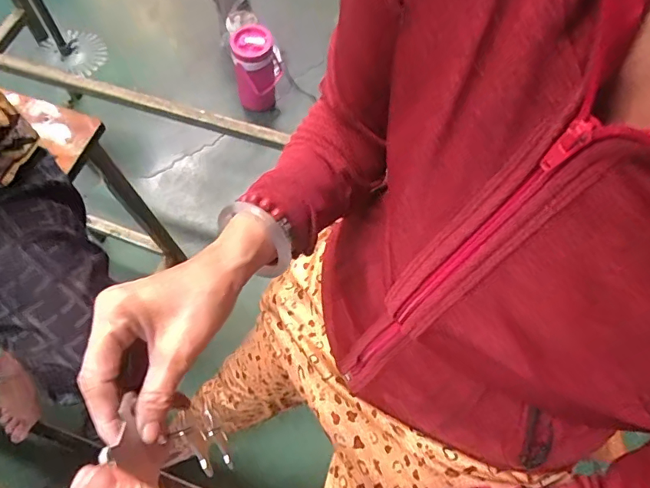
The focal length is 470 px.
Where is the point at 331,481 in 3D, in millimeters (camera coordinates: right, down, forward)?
(7, 270, 528)

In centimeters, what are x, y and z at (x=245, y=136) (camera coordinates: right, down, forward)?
(-18.6, -25.2, 109.7)

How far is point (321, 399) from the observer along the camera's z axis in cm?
51.8

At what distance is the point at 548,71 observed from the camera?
0.194 metres

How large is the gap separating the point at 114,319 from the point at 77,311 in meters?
0.324

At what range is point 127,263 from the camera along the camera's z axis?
132.7 centimetres

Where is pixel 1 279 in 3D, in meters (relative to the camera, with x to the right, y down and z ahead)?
(-0.367, 0.040, 0.515)

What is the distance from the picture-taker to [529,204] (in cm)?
22.0

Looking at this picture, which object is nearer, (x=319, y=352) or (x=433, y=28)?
(x=433, y=28)

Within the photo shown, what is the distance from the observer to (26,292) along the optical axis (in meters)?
0.520

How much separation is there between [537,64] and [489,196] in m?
0.064

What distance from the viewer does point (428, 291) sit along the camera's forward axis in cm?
26.5

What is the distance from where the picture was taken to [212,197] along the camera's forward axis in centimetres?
139.5

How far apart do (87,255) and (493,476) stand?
0.513 m

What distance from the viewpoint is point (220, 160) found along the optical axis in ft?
4.765

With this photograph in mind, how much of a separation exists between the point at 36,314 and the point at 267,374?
29.2 cm

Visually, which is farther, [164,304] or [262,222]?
[262,222]

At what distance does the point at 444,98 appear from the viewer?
8.83 inches

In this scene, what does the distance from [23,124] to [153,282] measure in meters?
0.475

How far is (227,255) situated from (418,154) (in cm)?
13.4

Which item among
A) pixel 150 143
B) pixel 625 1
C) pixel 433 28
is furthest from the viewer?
pixel 150 143

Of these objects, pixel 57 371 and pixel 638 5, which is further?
pixel 57 371

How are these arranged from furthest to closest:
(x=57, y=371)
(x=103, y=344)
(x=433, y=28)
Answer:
(x=57, y=371) → (x=103, y=344) → (x=433, y=28)
